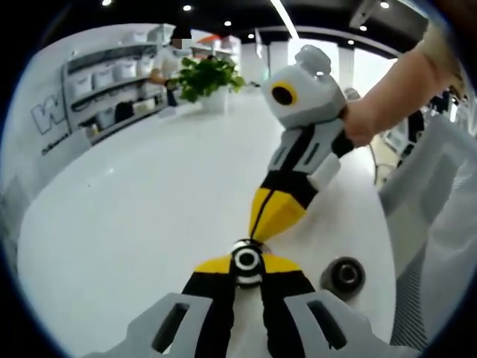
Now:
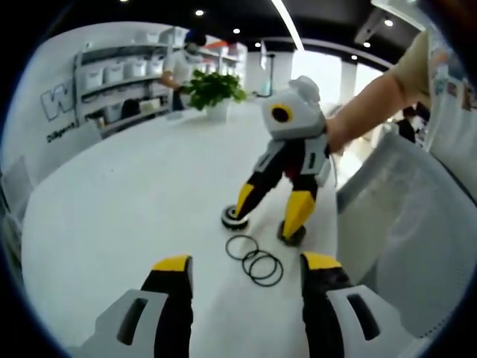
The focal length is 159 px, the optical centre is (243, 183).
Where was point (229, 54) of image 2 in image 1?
[222, 47]
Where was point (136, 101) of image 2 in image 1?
[129, 103]
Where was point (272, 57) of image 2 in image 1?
[268, 44]
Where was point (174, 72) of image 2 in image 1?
[163, 69]
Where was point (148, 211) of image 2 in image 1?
[121, 247]
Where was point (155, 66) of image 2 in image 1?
[146, 66]
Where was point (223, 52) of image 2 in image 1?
[215, 46]
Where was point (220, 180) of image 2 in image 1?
[221, 190]
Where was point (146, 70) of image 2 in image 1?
[136, 70]
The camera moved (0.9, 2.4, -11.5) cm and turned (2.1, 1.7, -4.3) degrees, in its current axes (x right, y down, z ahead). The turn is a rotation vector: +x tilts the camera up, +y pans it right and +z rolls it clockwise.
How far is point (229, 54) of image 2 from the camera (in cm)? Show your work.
Match in image 1: (222, 47)
Lens distortion: too large to triangulate
Depth: about 293.6 cm
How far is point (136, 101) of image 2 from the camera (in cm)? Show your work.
Match in image 1: (129, 103)
Lens distortion: too large to triangulate
Depth: about 155.6 cm
